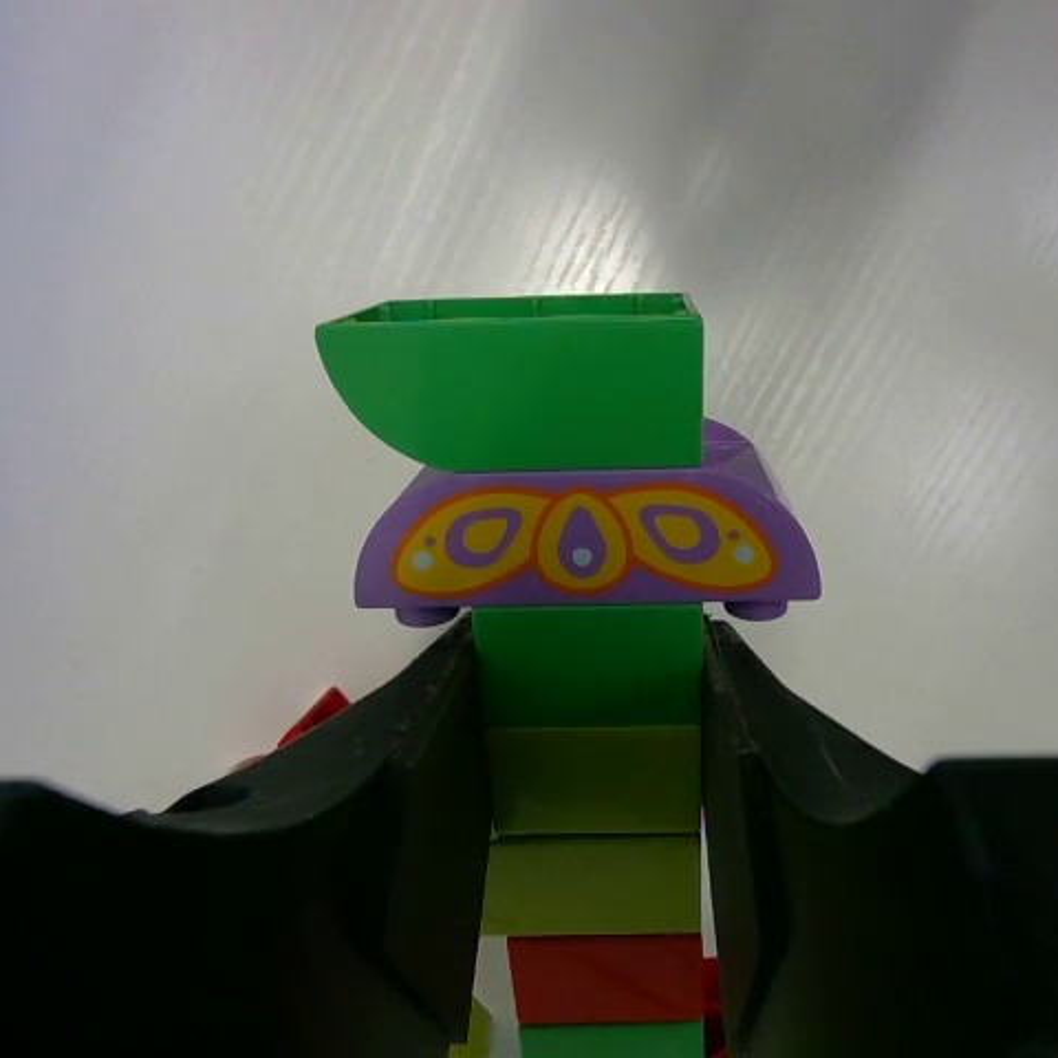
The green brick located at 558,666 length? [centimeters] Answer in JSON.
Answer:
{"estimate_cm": 3.1}
